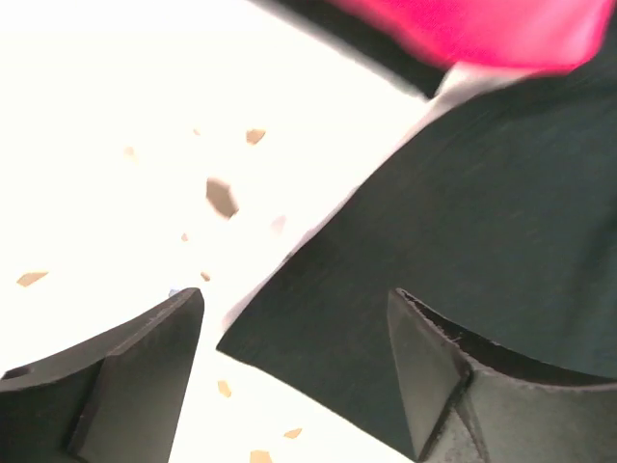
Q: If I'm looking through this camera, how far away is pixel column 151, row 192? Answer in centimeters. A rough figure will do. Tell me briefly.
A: Estimated at 17 centimetres.
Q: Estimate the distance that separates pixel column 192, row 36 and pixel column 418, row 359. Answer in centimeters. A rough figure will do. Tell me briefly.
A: Around 15 centimetres, point to point.
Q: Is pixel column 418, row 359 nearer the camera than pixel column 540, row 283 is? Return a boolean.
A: True
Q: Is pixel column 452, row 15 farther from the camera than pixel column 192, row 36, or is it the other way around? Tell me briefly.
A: Looks like pixel column 192, row 36.
